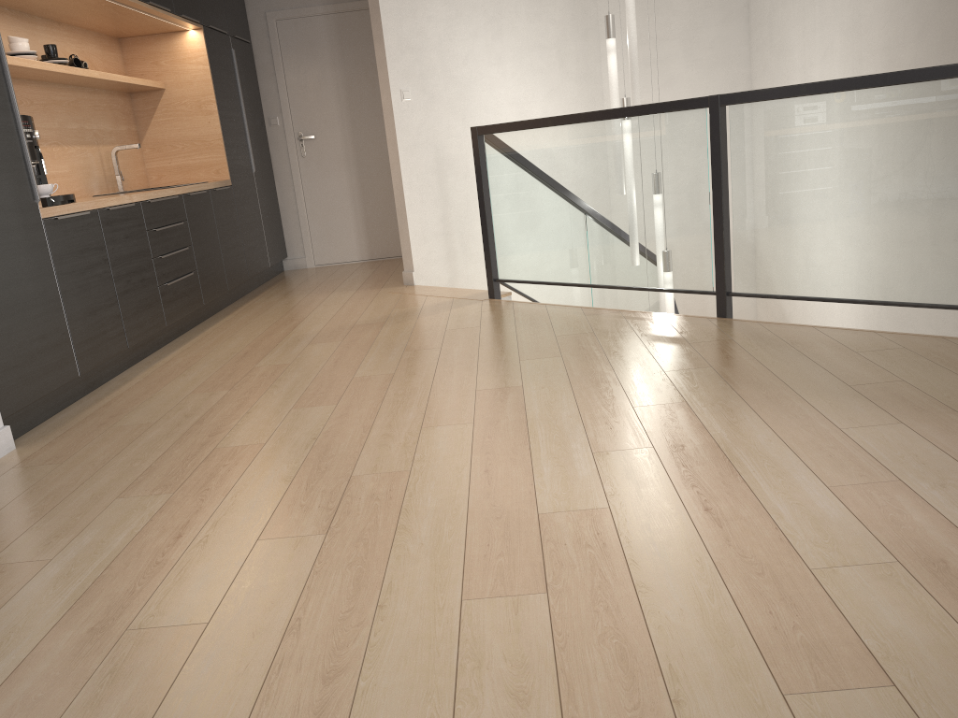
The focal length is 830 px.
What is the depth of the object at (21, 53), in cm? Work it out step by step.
Edges: (5, 52), (37, 53)
True size ≈ 16.2 cm
Size in pixels = √((37 - 5)² + (53 - 52)²) = 32 px
Distance from the camera = focal length × true size / size in pixels = 830 × 16.2 / 32 = 420.2 cm
